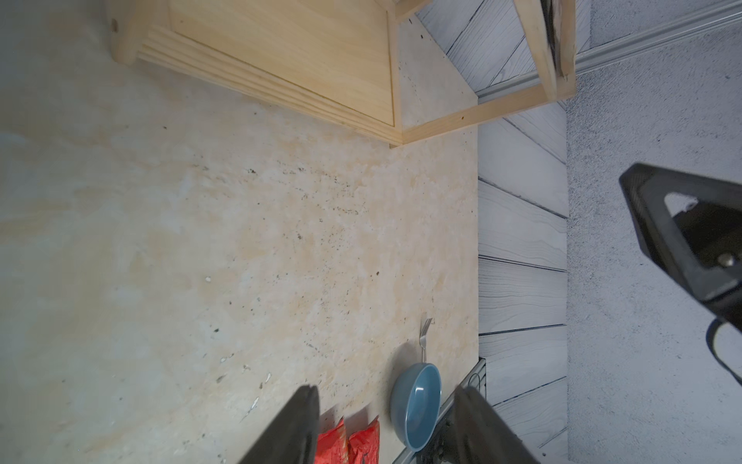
Q1. Determine whether the blue bowl at column 417, row 405 is positioned to the right of the gripper in the frame.
(A) Yes (B) No
A1. (A) Yes

Q2. What vertical jog, in the gripper's own frame, puts the fingertips in line with the blue bowl at column 417, row 405?
(A) up 325 mm (B) down 325 mm
A2. (B) down 325 mm

